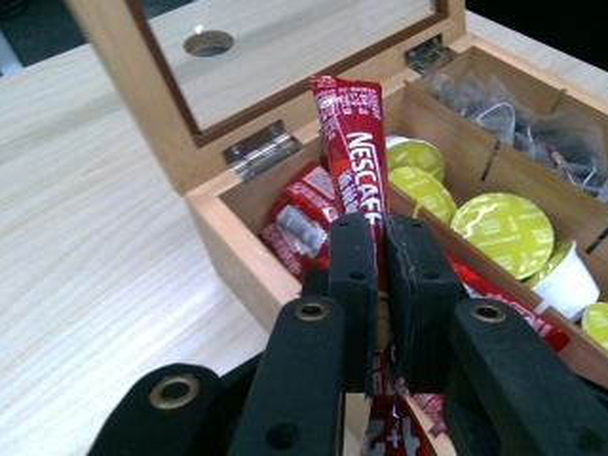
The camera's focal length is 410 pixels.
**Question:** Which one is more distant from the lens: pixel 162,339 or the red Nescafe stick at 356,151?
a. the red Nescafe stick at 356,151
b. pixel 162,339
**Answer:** b.

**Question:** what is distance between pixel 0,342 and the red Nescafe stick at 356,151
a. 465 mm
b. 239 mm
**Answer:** b.

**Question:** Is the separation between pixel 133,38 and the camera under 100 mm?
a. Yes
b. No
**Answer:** b.

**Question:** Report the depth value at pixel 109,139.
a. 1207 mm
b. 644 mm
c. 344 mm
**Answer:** c.

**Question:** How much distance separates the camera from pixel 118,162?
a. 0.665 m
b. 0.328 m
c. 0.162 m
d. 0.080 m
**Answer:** b.

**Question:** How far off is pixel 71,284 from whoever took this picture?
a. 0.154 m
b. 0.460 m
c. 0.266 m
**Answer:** c.

